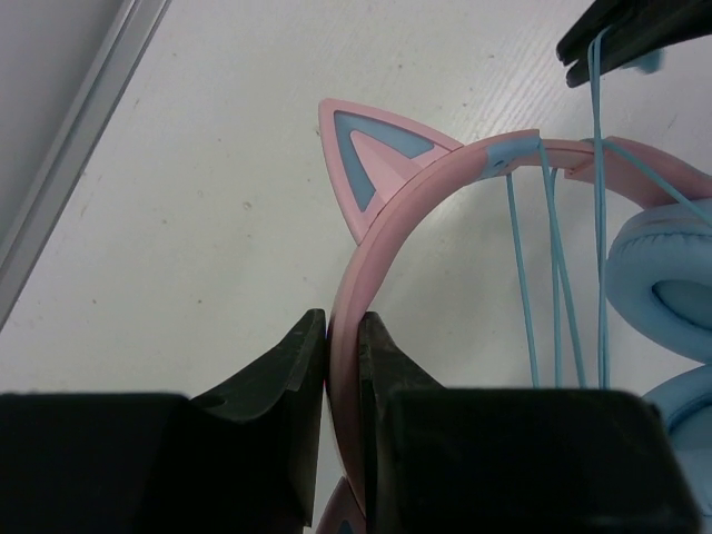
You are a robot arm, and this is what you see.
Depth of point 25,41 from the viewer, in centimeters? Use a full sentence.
Point 25,41 appears at a camera distance of 38 cm.

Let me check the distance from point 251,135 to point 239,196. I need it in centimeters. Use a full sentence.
The distance from point 251,135 to point 239,196 is 5 cm.

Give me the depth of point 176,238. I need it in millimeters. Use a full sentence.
The z-distance from the camera to point 176,238 is 397 mm.

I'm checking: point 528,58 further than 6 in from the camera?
Yes.

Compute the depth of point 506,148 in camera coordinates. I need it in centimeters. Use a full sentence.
The estimated depth of point 506,148 from the camera is 16 cm.

